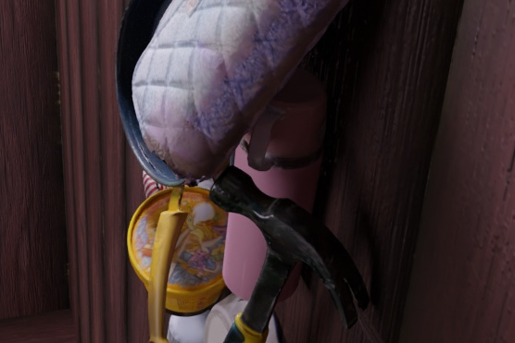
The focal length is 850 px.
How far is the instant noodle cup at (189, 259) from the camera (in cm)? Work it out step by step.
Edges: (186, 187), (186, 315)
True span parallel to the image plane ≈ 13.6 cm
Span in pixels = 315 - 187 = 128 px
Distance from the camera = focal length * true span / span in pixels = 850 * 13.6 / 128 = 90.3 cm
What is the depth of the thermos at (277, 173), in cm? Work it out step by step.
Edges: (305, 69), (241, 298)
True span parallel to the image plane ≈ 18.1 cm
Span in pixels = sqrt((305 - 241)^2 + (298 - 69)^2) = 238 px
Distance from the camera = focal length * true span / span in pixels = 850 * 18.1 / 238 = 64.6 cm
